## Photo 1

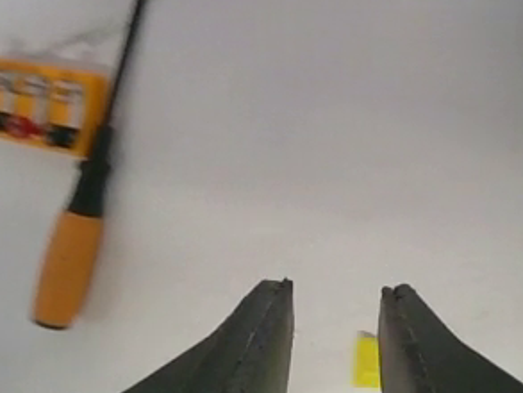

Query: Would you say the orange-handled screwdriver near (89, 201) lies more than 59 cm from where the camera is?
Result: no
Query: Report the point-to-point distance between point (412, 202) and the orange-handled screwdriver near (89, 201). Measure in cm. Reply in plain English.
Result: I get 15.3 cm.
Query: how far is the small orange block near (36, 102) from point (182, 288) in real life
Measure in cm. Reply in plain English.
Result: 11.8 cm
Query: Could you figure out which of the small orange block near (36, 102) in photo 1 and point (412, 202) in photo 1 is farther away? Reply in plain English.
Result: The small orange block near (36, 102) in photo 1 lies farther out.
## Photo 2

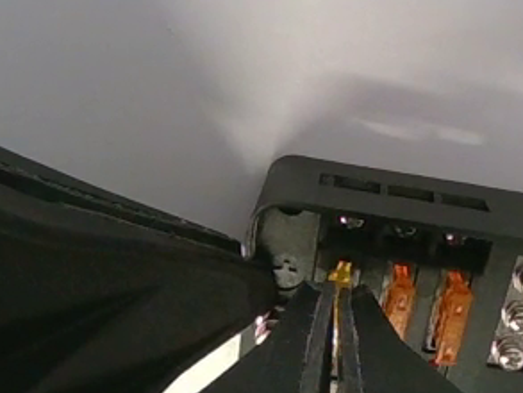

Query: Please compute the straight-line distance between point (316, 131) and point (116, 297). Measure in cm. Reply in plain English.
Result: Just about 6.3 cm.
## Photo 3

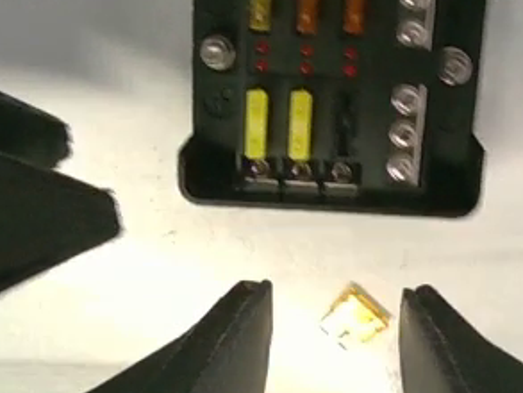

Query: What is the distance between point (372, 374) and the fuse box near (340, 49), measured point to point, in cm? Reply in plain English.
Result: Roughly 12.2 cm.
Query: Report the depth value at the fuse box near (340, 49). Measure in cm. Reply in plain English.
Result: I'd say 19.2 cm.
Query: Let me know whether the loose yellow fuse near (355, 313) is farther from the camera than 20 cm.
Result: yes
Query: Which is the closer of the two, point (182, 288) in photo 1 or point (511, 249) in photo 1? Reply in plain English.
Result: I'd say point (511, 249) in photo 1.
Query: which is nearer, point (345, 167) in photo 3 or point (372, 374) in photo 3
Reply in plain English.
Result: Should be point (345, 167) in photo 3.
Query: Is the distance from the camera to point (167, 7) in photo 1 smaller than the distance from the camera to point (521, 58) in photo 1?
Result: no
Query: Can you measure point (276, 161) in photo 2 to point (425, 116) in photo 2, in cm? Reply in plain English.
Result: Close to 3.8 cm.
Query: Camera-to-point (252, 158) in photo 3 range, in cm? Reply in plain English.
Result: Roughly 20.4 cm.
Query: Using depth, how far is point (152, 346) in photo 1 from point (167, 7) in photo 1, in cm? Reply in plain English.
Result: It's about 15.3 cm.
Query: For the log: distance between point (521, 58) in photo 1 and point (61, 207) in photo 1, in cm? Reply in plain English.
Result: My estimate is 23.2 cm.
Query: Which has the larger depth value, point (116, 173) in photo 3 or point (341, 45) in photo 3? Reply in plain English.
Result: The farther one is point (116, 173) in photo 3.
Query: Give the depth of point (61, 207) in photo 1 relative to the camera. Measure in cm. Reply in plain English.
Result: I'd estimate 36.0 cm.
